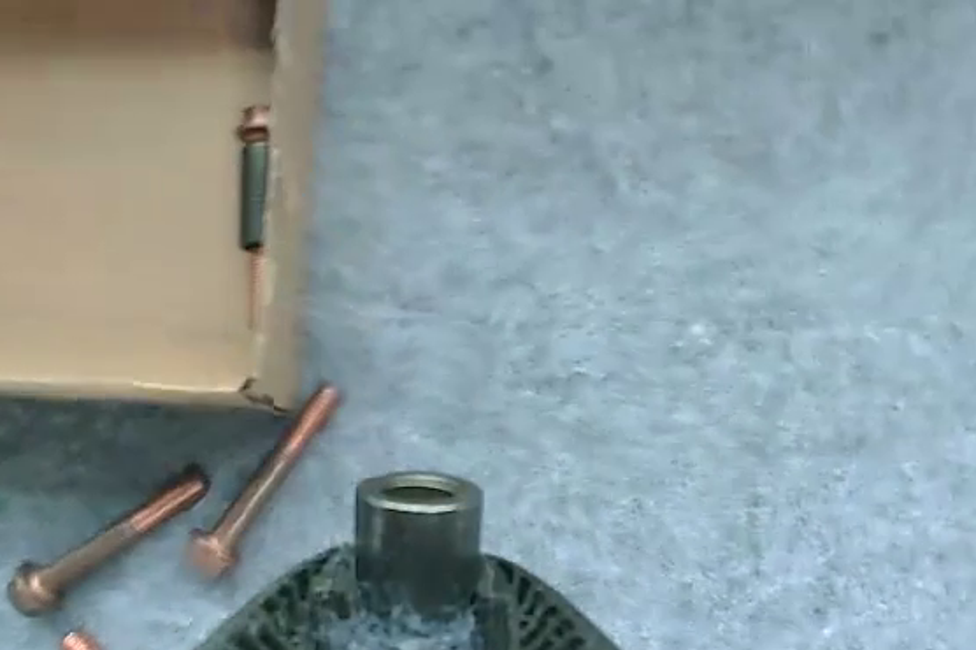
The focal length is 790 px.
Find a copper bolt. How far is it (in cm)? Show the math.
Position in the image: (215, 548)
Opposite edges: (200, 569), (319, 387)
Size in the image = sqrt((319 - 200)^2 + (569 - 387)^2) = 217 px
Actual size: about 7.3 cm
Distance = focal length * actual size / size in the image = 790 * 7.3 / 217 = 26.6 cm
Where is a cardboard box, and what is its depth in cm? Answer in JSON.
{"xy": [62, 255], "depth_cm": 28.8}
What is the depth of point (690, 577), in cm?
26.1
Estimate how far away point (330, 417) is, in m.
0.277
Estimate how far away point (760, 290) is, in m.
0.266
